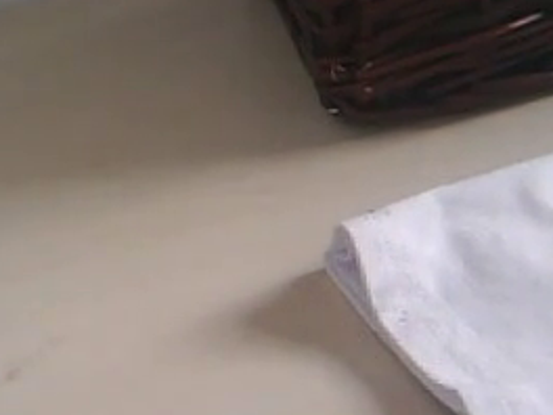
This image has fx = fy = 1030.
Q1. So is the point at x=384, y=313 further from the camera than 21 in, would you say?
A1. No.

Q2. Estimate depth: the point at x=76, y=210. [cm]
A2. Approx. 44.3 cm.

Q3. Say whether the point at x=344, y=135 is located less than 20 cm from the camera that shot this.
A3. No.

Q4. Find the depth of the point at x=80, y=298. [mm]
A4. Approx. 395 mm.

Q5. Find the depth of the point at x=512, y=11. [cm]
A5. Approx. 43.6 cm.

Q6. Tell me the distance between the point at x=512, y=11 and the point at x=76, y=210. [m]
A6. Approx. 0.197 m.

